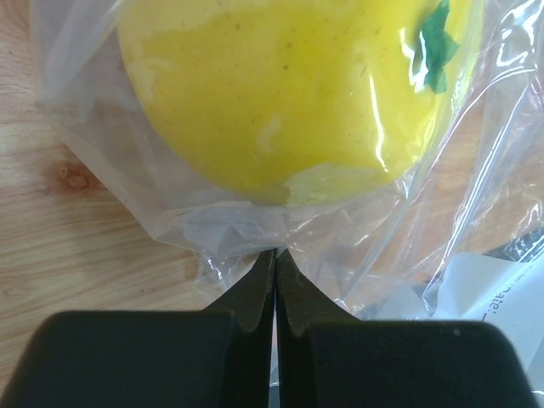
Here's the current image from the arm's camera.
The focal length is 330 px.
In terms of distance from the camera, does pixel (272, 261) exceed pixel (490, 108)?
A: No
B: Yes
A
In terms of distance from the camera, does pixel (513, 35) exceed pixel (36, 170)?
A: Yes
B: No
A
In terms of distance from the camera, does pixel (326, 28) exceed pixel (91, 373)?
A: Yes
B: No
A
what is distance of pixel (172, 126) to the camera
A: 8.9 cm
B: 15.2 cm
A
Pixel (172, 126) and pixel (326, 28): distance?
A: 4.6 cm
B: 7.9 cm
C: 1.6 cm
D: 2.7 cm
A
